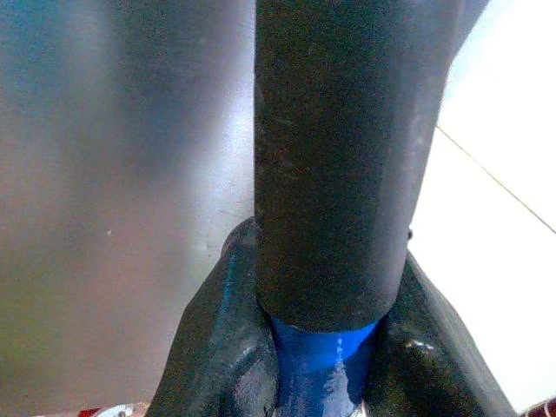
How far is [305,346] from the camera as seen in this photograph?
61 mm

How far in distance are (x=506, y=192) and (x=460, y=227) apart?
0.192ft

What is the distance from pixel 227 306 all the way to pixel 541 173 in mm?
342

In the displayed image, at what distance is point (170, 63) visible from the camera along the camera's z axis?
0.882ft

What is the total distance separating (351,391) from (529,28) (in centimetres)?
40.4

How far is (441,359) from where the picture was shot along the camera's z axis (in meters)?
0.056

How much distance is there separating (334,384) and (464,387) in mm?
22

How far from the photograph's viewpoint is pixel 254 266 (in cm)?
6.9

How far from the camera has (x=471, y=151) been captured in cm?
36.9

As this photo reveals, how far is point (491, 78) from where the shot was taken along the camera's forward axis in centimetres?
35.9

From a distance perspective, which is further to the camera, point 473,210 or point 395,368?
point 473,210

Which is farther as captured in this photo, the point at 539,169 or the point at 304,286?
the point at 539,169

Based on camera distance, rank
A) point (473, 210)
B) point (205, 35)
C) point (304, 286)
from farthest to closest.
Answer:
1. point (473, 210)
2. point (205, 35)
3. point (304, 286)

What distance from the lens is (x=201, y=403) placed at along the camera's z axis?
5.1 cm

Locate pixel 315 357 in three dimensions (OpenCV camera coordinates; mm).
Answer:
(7, 27, 62)

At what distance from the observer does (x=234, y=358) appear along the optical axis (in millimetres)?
55

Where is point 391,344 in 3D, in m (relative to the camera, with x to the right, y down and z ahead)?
(0.020, 0.024, 0.061)

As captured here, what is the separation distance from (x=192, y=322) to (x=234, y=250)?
17mm

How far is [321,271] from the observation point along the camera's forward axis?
0.054 meters

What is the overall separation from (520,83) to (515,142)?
0.187ft

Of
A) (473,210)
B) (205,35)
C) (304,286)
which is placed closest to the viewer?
(304,286)

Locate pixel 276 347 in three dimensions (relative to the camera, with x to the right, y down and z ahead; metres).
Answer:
(0.000, 0.026, 0.064)

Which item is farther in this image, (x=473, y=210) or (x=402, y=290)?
(x=473, y=210)
